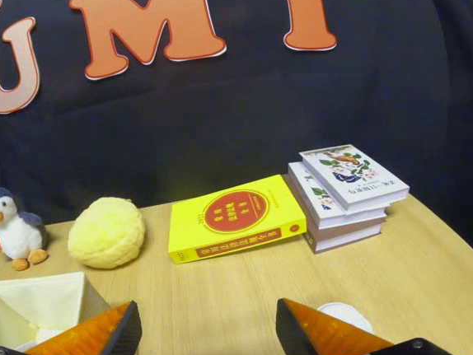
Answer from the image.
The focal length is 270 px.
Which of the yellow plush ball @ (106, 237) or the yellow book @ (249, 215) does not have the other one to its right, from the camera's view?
the yellow book
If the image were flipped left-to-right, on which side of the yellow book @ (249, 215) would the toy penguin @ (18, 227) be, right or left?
right
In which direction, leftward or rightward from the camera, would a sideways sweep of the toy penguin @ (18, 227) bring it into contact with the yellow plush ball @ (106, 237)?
rightward
